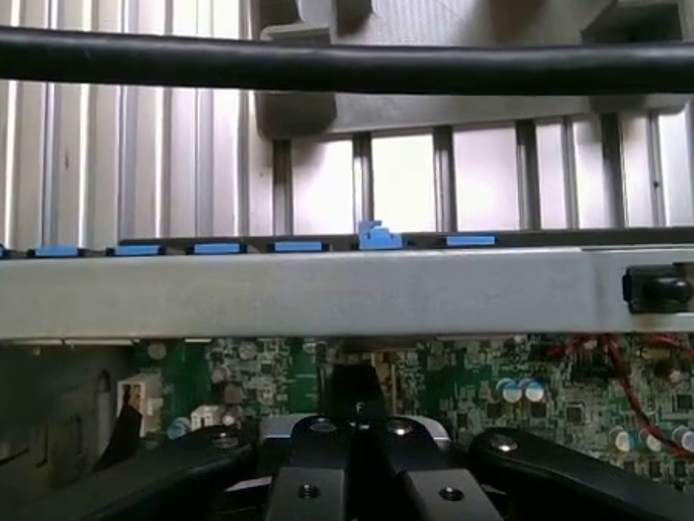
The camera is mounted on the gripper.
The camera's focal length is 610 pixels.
In this image, the depth of pixel (150, 498) is roughly 0.090 m.
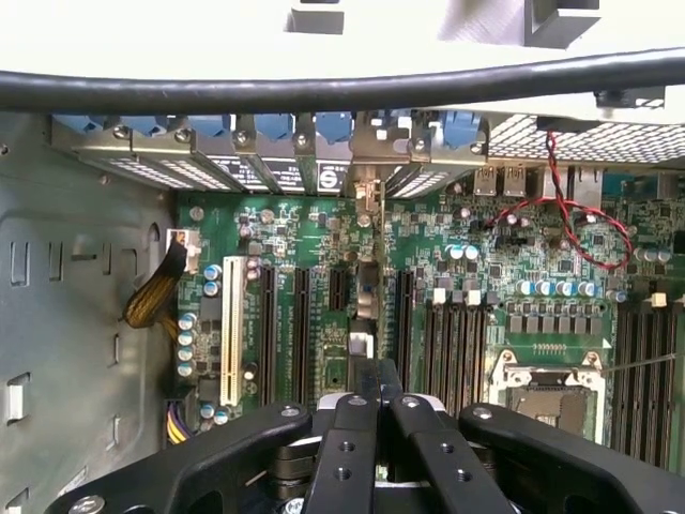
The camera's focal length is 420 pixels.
In this image, the depth of pixel (364, 159) is roughly 0.150 m.
